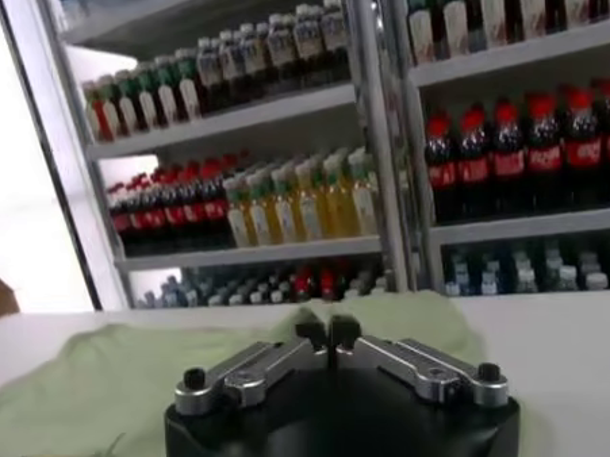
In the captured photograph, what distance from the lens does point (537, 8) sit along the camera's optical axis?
0.88m

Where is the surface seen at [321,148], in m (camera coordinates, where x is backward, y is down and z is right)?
(-1.413, -0.253, 0.052)

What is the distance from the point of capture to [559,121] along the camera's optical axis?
36.69 inches

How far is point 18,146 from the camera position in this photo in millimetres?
2402

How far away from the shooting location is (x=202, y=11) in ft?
4.27

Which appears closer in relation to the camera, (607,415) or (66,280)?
(607,415)

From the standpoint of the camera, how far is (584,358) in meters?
0.36

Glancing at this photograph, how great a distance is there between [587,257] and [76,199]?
2283mm

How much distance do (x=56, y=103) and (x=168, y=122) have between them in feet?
4.22

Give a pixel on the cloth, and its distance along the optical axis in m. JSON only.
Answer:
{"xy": [121, 383], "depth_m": 0.498}

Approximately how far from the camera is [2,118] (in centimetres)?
238.6

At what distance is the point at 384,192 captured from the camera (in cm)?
94.7

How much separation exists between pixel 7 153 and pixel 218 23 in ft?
5.55

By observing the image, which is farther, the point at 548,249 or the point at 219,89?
the point at 219,89

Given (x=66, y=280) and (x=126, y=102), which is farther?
(x=66, y=280)

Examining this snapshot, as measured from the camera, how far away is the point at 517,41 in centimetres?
91.6

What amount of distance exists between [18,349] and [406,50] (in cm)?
89.8

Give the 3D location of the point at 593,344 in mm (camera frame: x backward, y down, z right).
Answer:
(-382, 101, 252)
